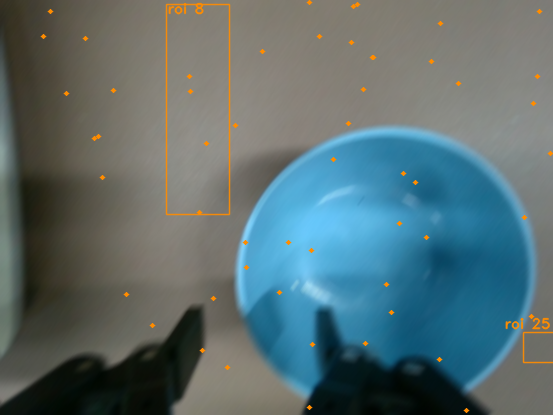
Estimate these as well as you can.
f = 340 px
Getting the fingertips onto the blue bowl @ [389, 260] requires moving 7.6 centimetres to the right, 2.9 centimetres up and 3.9 centimetres forward.
